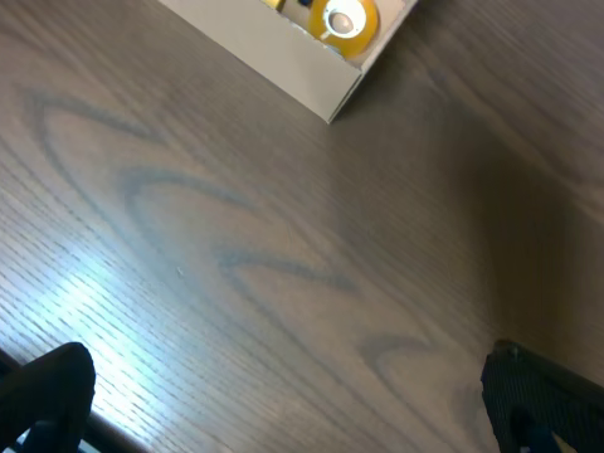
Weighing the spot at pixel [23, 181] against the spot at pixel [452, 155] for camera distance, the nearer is the spot at pixel [23, 181].
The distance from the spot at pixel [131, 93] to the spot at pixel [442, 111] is 25.9 centimetres.
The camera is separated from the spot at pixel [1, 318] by 29.5 centimetres.
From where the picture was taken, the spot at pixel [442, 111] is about 35.6 centimetres away.
